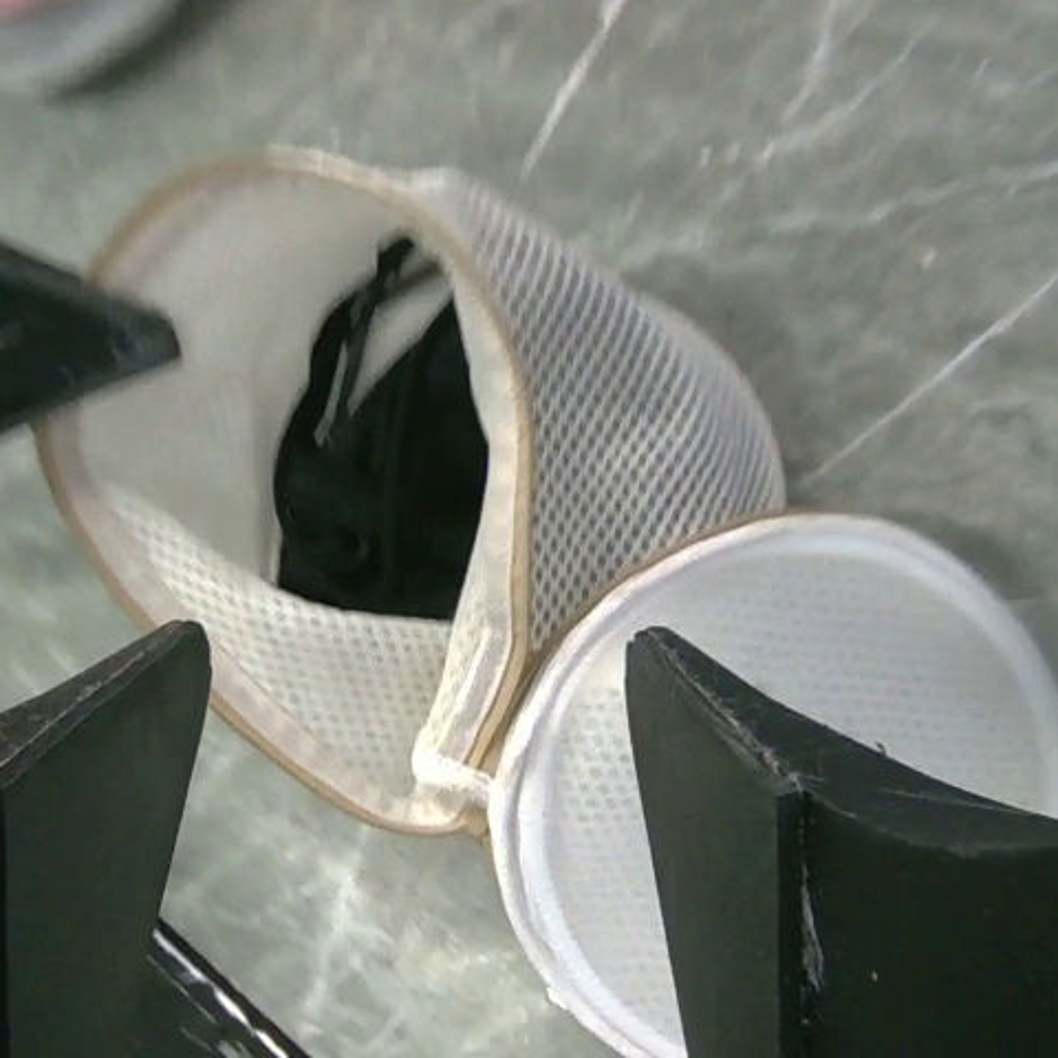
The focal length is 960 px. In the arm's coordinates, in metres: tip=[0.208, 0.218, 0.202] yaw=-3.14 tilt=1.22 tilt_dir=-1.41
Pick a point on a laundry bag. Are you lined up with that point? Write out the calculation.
Laundry bag: at (633, 457)
Going straight down, the gripper lands at: (589, 714)
Error right in the picture ≈ 0.014 m
Error up in the picture ≈ 0.066 m
Picture right, in the arm's axes = (cos(yaw), sin(yaw)) = (cos(-3.14), sin(-3.14)) = (-1.000, -0.002)
Picture up, in the arm's axes = (-sin(yaw), cos(yaw)) = (0.002, -1.000)
Move = error right · picture right + error up · picture up = 0.014 · (-1.000, -0.002) + 0.066 · (0.002, -1.000) = (-0.014, -0.066) m
Goal = tip + move = (0.208, 0.218) + (-0.014, -0.066) = (0.194, 0.152) m
Length of the move = √((-0.014)² + (-0.066)²) = 0.067 m
Lined up (within 0.02 m)? 0.067 ≥ 0.02, so no
